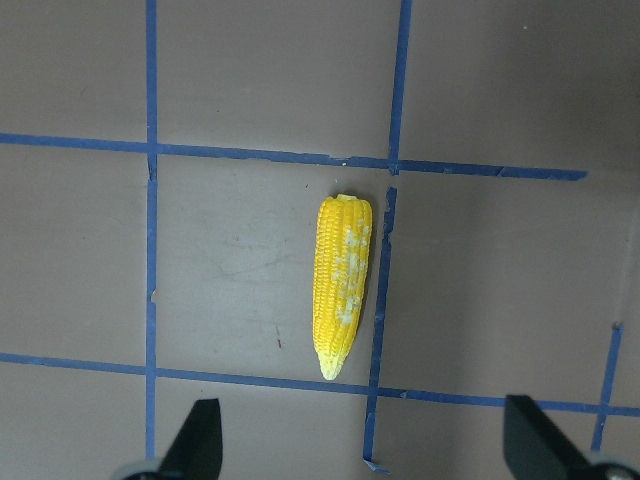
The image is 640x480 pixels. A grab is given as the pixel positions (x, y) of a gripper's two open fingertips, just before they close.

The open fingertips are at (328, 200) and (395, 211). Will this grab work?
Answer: No

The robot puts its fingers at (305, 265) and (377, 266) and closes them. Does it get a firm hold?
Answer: Yes

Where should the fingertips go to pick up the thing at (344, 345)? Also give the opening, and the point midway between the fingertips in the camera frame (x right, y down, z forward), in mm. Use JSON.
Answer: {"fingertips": [[304, 285], [374, 290]], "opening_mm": 70, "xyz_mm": [15, 49, 462]}

